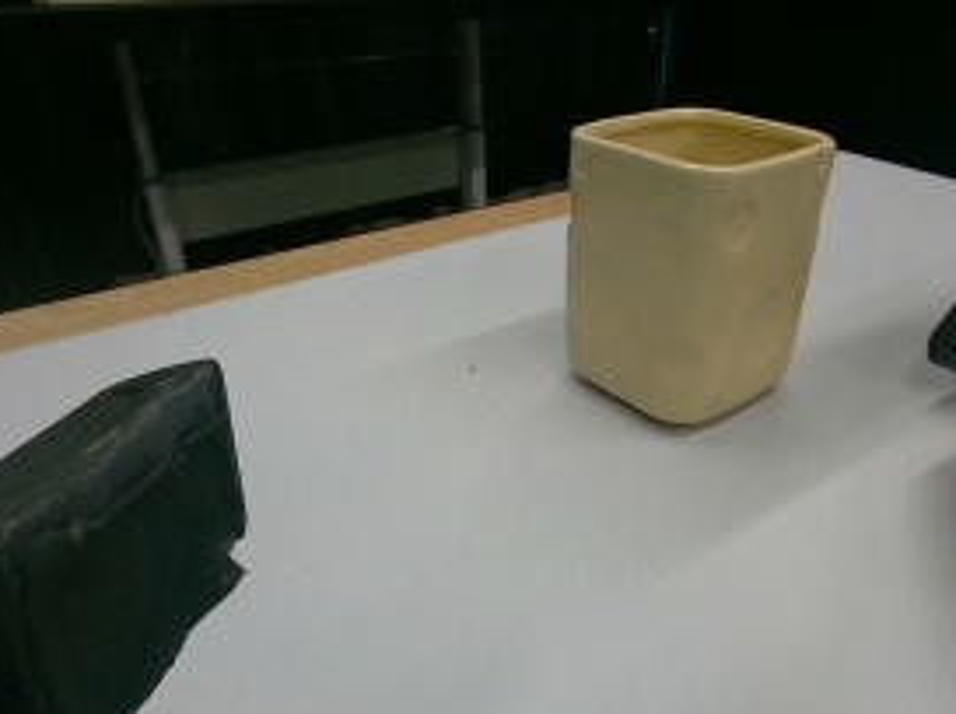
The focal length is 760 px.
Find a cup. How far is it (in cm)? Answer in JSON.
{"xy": [698, 264], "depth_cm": 26.9}
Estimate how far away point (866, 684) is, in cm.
21.1
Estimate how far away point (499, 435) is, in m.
0.31
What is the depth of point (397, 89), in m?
2.02
